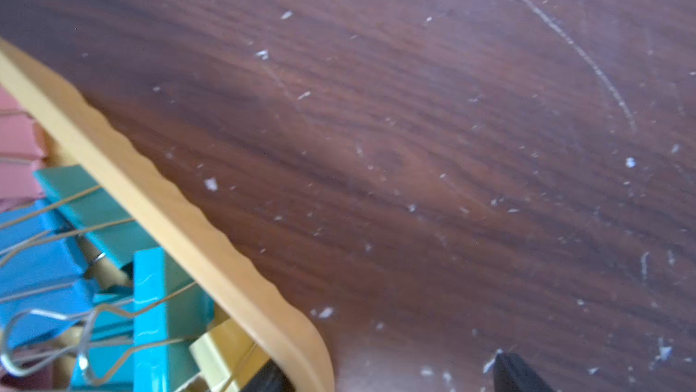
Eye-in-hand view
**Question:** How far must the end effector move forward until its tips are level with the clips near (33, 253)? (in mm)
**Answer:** 36 mm

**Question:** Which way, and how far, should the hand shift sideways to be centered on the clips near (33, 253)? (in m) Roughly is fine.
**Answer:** 0.14 m left

